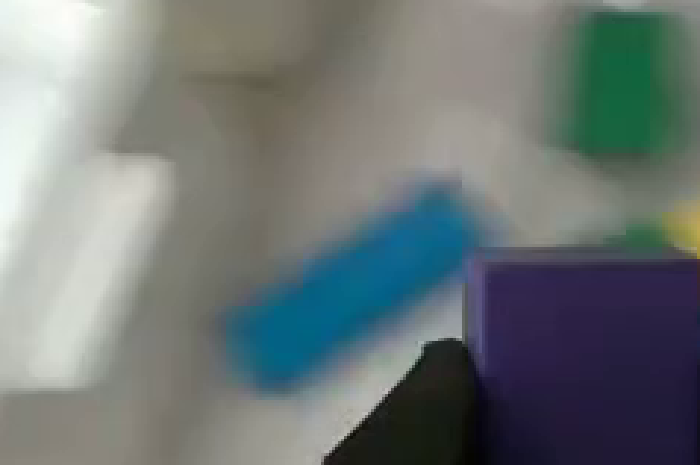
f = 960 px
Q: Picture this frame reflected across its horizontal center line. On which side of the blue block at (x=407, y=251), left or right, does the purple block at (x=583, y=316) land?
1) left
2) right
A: 2
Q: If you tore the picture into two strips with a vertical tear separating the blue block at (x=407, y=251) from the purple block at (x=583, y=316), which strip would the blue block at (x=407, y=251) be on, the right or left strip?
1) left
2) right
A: 1
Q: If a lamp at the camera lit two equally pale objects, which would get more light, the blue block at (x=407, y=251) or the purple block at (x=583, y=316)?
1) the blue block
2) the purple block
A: 2
